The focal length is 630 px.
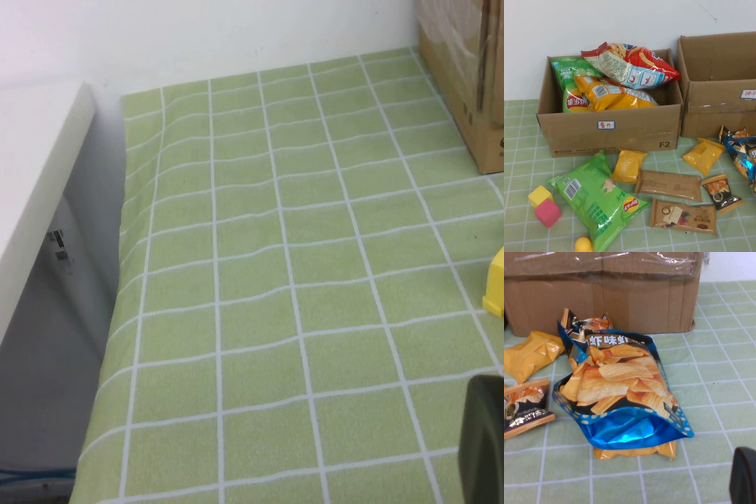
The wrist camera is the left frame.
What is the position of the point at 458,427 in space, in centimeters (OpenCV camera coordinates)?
(10.1, 8.6, 31.0)

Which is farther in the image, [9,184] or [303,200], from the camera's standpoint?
[9,184]

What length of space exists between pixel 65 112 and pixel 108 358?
0.963ft

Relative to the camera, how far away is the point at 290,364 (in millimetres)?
356

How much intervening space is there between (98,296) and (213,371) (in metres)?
0.46

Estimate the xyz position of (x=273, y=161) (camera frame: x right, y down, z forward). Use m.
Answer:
(0.018, -0.075, 0.522)

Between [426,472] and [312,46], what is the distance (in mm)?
466

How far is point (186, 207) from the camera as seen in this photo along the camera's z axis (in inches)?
19.31

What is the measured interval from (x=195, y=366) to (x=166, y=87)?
386 millimetres

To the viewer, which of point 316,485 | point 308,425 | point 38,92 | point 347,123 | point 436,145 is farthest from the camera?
point 38,92

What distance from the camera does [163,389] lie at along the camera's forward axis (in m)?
0.36

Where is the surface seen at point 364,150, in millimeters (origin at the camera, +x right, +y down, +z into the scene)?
(91, -82, 511)

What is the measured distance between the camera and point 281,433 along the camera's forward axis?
0.32 metres

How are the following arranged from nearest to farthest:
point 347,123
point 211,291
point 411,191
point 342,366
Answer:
point 342,366, point 211,291, point 411,191, point 347,123

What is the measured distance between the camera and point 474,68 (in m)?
0.42

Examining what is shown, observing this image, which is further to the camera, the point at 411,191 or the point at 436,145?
the point at 436,145

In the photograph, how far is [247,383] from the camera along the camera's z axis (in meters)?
0.35

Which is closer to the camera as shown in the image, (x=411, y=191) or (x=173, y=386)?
(x=173, y=386)

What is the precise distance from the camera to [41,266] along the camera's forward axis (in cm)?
76.1

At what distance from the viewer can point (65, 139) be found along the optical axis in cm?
58.4

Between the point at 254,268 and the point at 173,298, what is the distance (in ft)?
0.19

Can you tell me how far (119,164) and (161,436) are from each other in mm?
454

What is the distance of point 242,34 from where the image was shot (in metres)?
0.63
